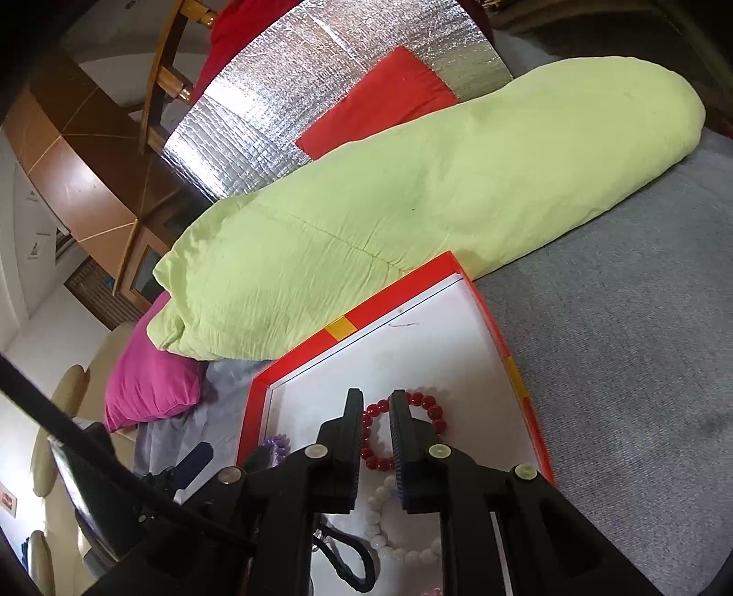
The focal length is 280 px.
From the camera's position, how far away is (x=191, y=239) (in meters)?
0.387

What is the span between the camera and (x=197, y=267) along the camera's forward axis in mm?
330

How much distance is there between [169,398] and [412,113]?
797 mm

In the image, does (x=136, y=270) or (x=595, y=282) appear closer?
(x=595, y=282)

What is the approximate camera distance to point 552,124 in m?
0.143

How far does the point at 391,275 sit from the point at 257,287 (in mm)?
142

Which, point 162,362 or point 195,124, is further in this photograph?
point 195,124

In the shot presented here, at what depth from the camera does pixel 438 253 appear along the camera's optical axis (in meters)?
0.226

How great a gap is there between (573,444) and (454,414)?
2.99 inches

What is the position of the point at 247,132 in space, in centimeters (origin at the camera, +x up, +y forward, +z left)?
(56.4, 63.4, 36.7)

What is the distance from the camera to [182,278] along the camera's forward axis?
1.164 feet

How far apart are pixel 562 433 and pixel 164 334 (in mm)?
533

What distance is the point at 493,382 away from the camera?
155mm

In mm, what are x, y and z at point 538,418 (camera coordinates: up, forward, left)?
(-52, 128, -92)

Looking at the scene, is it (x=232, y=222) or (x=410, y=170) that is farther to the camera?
(x=232, y=222)

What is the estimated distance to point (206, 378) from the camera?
1.585ft

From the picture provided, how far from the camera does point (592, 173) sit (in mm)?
141
